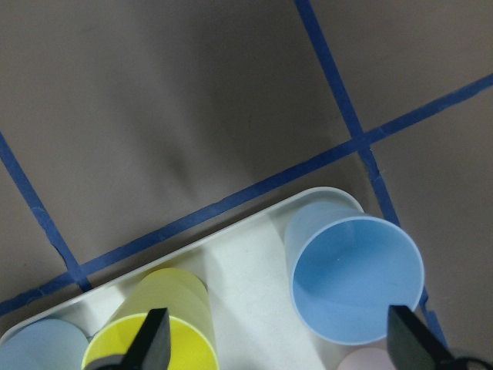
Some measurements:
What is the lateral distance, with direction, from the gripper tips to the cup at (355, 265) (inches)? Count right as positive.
2.6
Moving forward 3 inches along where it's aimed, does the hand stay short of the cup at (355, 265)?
yes
